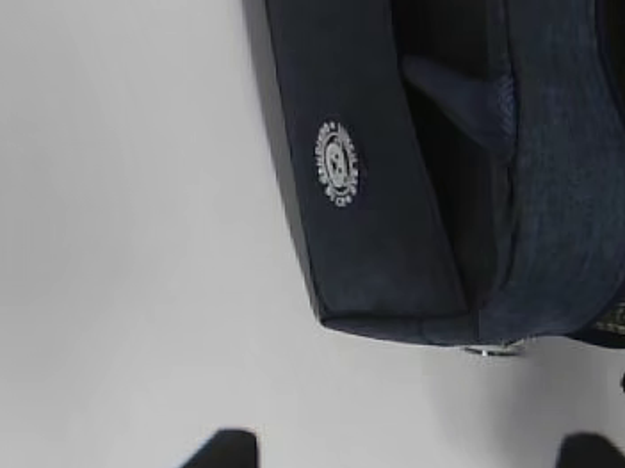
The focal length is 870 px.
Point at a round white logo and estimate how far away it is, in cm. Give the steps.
Location: (335, 153)
Endpoints: (331, 121), (342, 207)
Span in pixels = sqrt((342 - 331)^2 + (207 - 121)^2) = 87 px
Real span ≈ 3.2 cm
Distance from the camera = focal length * real span / span in pixels = 870 * 3.2 / 87 = 32.0 cm
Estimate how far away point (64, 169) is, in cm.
38.8
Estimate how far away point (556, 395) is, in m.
0.454
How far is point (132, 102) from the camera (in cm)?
40.3
